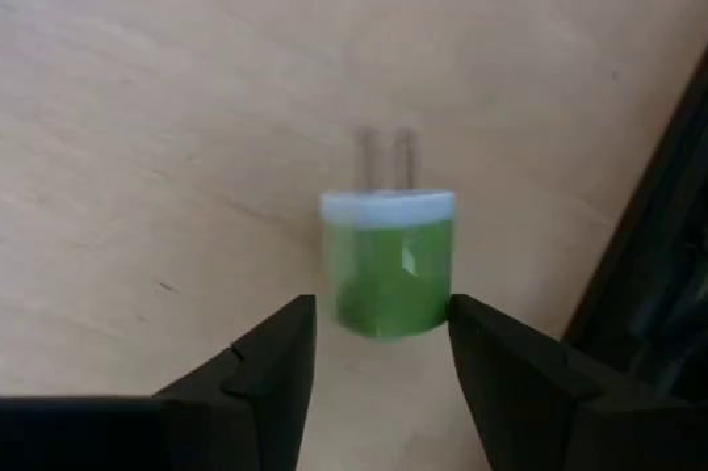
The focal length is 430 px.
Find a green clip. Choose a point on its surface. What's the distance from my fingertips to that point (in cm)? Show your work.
Where the fingertips would meet: pixel (381, 311), depth ≈ 10.9 cm
Green clip: pixel (388, 268), depth ≈ 10.2 cm
Forward = object depth − fingertip depth = 10.2 − 10.9 = -0.7 cm
Right of the fingertips ≈ 0.1 cm
Down from the fingertips ≈ -1.1 cm
Distance = √(forward² + right² + down²) = √((-0.7)² + 0.1² + (-1.1)²) = 1.3 cm
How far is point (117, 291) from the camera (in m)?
0.119
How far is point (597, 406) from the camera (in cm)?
5.6
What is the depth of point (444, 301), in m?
0.111
